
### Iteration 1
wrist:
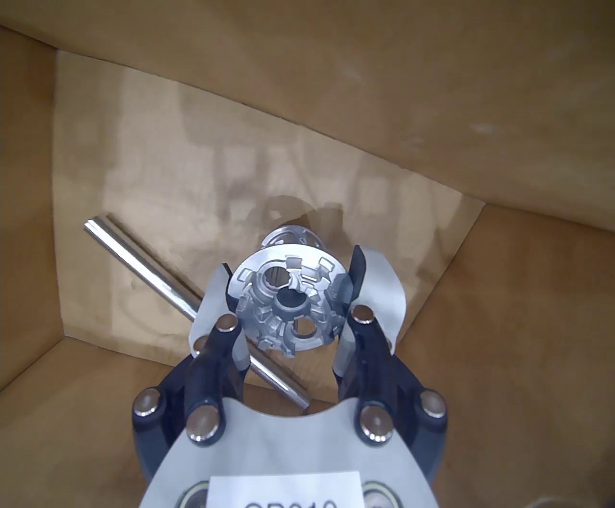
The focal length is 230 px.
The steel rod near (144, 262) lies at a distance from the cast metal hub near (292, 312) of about 121 millimeters.
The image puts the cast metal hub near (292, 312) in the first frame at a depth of 110 millimeters.
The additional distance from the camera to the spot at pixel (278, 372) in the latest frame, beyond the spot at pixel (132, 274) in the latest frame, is 29 millimeters.

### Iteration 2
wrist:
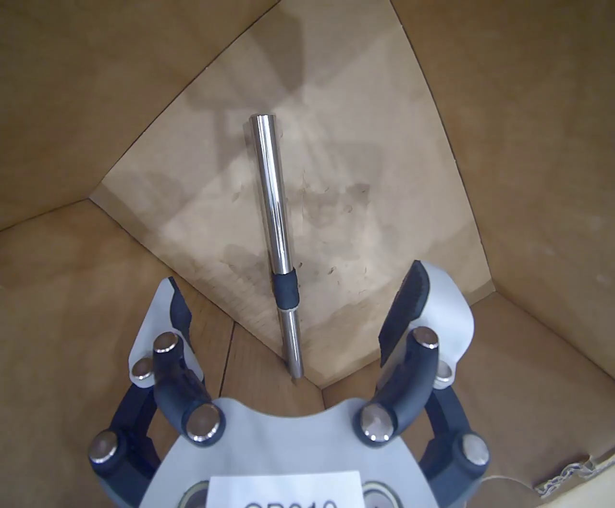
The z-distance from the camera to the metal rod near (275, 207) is 168 millimeters.
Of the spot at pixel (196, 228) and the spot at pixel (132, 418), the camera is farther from the spot at pixel (196, 228).
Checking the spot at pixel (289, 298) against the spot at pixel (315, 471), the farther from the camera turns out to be the spot at pixel (289, 298).
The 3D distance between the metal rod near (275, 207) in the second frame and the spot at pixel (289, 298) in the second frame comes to 79 millimeters.

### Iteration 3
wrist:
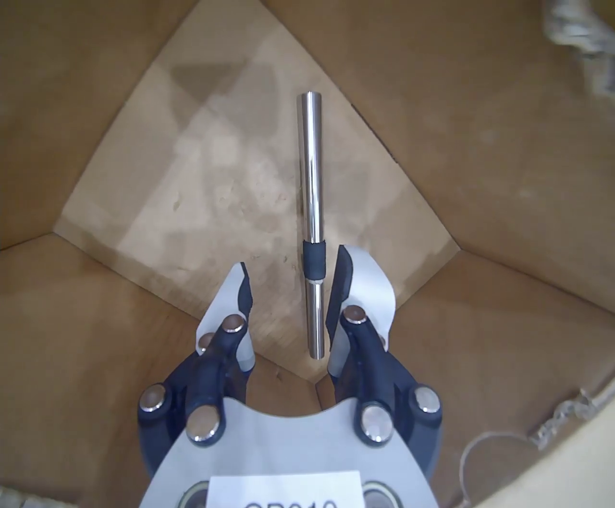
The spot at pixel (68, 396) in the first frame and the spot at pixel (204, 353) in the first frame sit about 184 millimeters from each other.
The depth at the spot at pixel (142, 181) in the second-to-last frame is 165 millimeters.
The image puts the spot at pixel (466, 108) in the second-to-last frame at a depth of 145 millimeters.
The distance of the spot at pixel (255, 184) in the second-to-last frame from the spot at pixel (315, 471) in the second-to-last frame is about 164 millimeters.
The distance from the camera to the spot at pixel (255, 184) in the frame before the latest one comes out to 176 millimeters.
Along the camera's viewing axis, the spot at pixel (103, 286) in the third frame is 169 millimeters out.
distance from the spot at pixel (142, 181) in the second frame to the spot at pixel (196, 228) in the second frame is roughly 49 millimeters
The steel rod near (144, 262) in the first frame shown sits 163 millimeters from the camera.
